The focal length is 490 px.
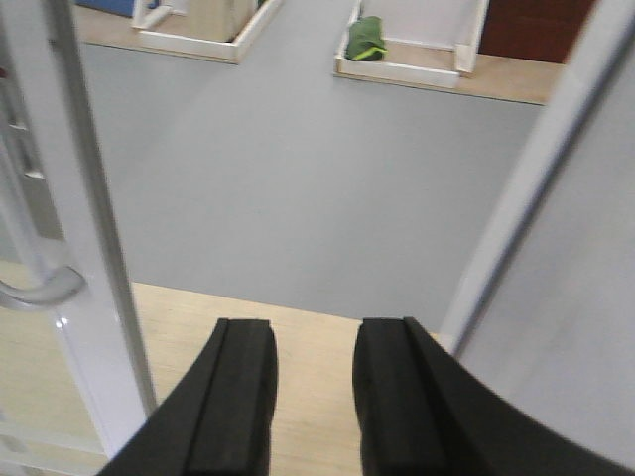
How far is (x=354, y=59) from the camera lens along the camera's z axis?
98.98 inches

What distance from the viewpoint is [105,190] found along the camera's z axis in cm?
39.4

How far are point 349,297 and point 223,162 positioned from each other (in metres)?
0.80

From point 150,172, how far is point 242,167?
0.34 metres

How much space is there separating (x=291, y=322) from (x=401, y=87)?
1.64m

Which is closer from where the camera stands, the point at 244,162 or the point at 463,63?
the point at 244,162

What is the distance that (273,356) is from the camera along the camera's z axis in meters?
0.12

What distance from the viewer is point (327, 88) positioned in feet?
8.15

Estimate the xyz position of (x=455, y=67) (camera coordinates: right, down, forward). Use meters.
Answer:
(0.743, -0.823, 2.629)

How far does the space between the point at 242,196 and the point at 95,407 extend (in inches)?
46.60

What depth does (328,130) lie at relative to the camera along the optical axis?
2158mm

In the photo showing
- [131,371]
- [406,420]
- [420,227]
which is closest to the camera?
[406,420]

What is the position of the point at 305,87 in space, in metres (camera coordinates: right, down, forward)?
(-0.054, -0.677, 2.474)

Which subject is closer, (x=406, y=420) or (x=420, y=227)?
(x=406, y=420)

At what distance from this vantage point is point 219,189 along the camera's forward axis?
5.813 feet

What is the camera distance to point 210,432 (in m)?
0.08

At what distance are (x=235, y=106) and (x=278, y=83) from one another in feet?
1.07

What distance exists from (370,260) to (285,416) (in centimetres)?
58.2

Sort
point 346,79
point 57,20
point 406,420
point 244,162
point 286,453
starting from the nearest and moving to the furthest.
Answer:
point 406,420, point 57,20, point 286,453, point 244,162, point 346,79

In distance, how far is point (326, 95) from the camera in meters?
2.42

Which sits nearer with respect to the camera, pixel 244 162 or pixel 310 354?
pixel 310 354

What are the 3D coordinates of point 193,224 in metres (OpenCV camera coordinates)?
(-0.399, 0.007, 1.616)

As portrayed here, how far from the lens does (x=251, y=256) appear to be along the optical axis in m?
1.52
